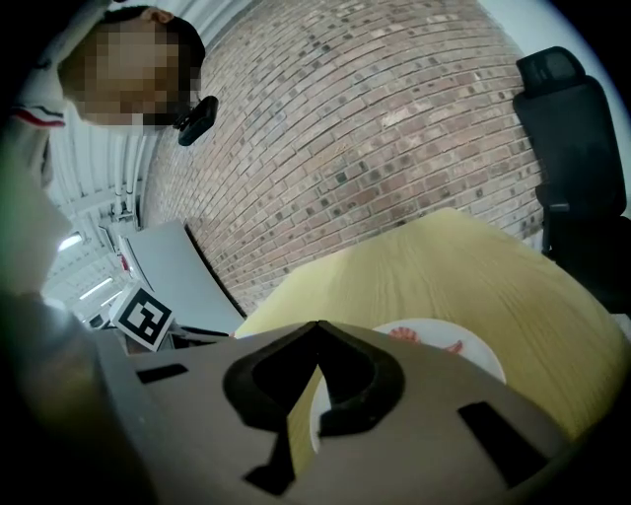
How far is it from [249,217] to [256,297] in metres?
0.677

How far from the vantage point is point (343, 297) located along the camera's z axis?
10.47 inches

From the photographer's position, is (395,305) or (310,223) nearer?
(395,305)

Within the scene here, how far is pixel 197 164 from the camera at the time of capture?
82.7 centimetres

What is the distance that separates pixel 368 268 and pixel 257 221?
0.733 metres

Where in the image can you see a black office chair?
(572, 127)

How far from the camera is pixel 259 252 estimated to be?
0.935m

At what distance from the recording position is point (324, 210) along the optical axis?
68.9cm

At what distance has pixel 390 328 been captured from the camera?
0.457 ft

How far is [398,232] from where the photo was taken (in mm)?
397

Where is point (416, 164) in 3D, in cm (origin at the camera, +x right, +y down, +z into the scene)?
(39.4, -32.8, 47.9)

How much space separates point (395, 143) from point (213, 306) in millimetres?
1668

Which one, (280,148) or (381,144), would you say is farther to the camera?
(280,148)

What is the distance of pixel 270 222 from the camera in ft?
2.677

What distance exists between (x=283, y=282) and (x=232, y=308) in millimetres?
1077

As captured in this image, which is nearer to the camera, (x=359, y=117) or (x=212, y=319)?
(x=359, y=117)

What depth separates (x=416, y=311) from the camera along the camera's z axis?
15.2 centimetres

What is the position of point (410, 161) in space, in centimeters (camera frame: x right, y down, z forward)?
(37.0, -34.0, 48.4)
